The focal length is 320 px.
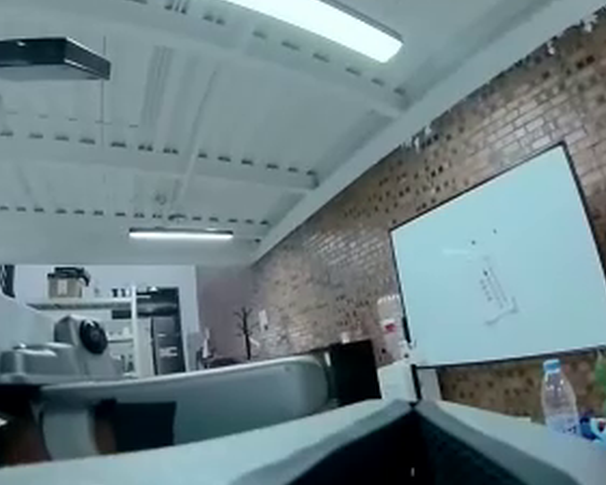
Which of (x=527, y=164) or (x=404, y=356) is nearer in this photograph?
(x=527, y=164)

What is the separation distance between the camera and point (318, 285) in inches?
141.63

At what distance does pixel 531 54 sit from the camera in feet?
4.777

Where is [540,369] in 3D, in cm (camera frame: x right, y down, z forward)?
(124.6, 72.9, 138.3)

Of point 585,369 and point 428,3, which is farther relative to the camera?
point 428,3

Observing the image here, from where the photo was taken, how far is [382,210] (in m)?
2.649

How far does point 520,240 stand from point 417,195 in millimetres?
1111

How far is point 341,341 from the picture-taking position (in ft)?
10.392

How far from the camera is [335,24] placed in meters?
1.481

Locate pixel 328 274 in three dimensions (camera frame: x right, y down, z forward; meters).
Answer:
(0.258, 0.334, 3.387)

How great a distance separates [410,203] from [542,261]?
1288 mm

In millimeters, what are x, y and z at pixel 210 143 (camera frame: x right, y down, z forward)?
(-894, -913, 3111)

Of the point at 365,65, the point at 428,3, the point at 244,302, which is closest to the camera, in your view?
the point at 428,3

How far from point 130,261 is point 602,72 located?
5.569 m

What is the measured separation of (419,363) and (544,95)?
177.7 centimetres

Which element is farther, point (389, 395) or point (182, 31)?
point (389, 395)

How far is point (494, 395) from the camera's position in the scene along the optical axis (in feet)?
5.375

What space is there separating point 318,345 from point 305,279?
78.5 centimetres

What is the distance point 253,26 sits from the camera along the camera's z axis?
1.722 metres

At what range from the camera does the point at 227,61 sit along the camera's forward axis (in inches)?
77.86

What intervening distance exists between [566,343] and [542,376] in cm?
50.3

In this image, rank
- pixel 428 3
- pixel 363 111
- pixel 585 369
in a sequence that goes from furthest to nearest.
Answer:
1. pixel 363 111
2. pixel 428 3
3. pixel 585 369

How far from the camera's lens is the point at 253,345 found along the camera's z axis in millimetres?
5619
